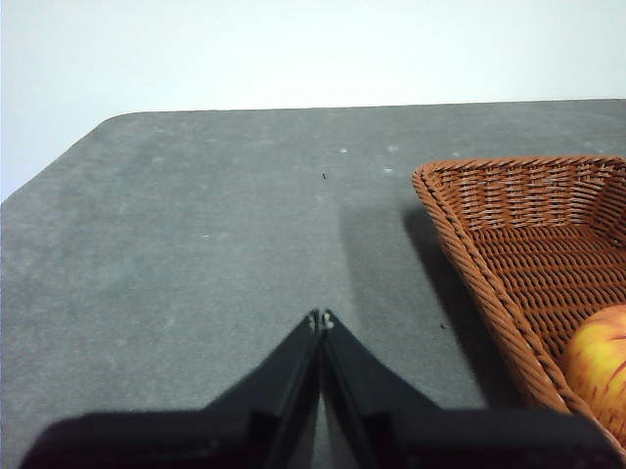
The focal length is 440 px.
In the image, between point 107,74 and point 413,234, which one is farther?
point 107,74

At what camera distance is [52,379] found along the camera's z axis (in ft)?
0.874

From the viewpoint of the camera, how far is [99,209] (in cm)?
44.8

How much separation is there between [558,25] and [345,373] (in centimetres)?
78.8

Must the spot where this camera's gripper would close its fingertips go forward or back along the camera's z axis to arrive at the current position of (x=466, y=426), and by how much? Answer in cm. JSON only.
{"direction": "back", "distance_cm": 6.9}

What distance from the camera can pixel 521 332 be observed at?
213 millimetres

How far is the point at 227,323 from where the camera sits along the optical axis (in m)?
0.305

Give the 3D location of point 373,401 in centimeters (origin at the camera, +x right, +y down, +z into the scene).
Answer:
(1.0, 3.0, 8.1)

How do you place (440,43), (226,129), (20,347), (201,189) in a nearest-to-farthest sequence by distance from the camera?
(20,347) < (201,189) < (226,129) < (440,43)

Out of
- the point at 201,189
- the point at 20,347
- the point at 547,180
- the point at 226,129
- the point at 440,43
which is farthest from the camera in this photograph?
the point at 440,43

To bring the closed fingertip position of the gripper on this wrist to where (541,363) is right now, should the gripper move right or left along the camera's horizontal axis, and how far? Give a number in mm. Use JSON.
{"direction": "right", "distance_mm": 97}

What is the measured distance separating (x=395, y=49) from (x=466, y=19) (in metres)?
0.112

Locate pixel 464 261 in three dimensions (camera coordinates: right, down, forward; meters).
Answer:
(0.084, 0.015, 0.260)

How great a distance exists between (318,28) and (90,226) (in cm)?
45.2

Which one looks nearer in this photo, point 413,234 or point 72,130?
point 413,234

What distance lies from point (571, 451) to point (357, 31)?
714 millimetres

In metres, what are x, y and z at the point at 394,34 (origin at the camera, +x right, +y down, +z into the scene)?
(0.114, -0.309, 0.687)

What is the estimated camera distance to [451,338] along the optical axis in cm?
29.2

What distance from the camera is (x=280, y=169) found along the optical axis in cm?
52.9

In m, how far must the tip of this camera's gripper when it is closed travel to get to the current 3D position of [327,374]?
0.016

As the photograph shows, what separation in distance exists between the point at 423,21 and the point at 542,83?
0.233m

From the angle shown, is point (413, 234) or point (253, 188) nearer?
point (413, 234)

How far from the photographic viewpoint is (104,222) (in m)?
0.427

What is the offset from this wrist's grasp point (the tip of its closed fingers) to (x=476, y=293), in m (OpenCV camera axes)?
(0.083, 0.002, 0.115)

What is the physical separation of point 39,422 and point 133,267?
143 millimetres

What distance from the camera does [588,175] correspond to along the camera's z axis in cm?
38.6

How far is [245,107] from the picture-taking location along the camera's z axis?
0.734 m
